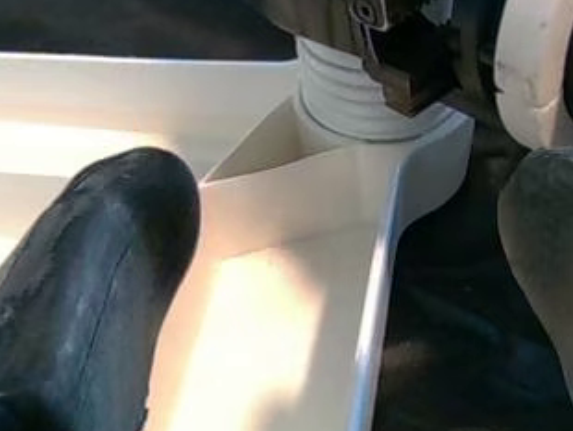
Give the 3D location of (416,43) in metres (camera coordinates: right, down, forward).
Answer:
(0.027, -0.035, 0.151)

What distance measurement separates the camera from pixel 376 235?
0.198m

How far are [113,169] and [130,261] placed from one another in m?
0.016

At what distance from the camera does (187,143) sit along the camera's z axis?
0.242 metres

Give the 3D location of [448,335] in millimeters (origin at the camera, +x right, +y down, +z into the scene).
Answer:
(40, 29, 190)

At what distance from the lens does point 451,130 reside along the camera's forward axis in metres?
0.199

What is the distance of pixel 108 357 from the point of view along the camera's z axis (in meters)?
0.068

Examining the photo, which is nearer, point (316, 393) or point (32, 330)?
point (32, 330)

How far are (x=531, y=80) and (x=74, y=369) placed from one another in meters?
0.095

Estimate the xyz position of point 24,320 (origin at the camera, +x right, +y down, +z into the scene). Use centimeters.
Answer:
(-2.2, 0.9, 6.4)

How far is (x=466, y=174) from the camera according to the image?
0.726 feet

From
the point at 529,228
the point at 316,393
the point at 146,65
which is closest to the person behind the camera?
the point at 529,228

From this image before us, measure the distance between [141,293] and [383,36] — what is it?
0.090 metres

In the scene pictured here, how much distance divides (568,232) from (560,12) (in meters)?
0.051

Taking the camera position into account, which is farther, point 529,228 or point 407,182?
point 407,182

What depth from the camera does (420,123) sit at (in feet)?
0.638

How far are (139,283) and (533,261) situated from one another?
49 millimetres

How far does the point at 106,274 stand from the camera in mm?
71

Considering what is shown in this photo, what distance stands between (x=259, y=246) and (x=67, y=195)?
12.3 cm

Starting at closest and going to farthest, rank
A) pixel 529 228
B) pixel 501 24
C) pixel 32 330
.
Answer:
pixel 32 330, pixel 529 228, pixel 501 24

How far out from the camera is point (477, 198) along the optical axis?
0.217 m

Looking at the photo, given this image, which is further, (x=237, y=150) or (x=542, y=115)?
(x=237, y=150)

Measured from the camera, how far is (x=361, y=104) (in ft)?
0.631
